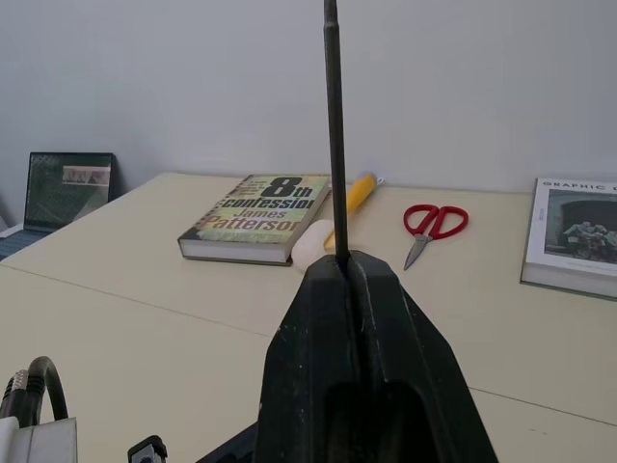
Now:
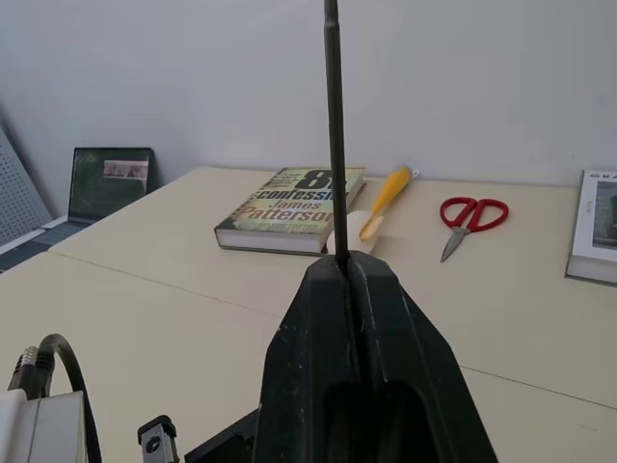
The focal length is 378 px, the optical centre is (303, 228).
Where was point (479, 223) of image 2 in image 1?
[440, 230]
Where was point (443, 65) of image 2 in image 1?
[405, 75]
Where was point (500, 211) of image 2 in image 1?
[461, 218]
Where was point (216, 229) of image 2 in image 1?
[180, 239]
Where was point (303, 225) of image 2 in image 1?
[268, 234]
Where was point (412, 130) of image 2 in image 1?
[376, 138]
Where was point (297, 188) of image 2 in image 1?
[263, 196]
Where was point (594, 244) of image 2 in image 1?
[546, 251]
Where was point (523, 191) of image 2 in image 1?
[482, 198]
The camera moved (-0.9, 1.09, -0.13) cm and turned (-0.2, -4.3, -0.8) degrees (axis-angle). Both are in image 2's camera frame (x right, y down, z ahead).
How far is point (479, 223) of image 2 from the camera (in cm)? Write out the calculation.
In image 1: (440, 230)
Lens distortion: small
With the camera's turn undone = (440, 230) rotated by (0.2, 4.3, 0.8) degrees = (473, 231)
Shift in y = 231 - 223 = 8 px, too small to triangulate
Estimated depth ~ 50.8 cm
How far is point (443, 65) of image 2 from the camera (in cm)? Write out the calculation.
In image 1: (405, 75)
Lens distortion: small
With the camera's turn undone = (405, 75) rotated by (0.2, 4.3, 0.8) degrees = (439, 71)
Shift in y = 71 - 65 = 6 px, too small to triangulate
Estimated depth ~ 55.4 cm
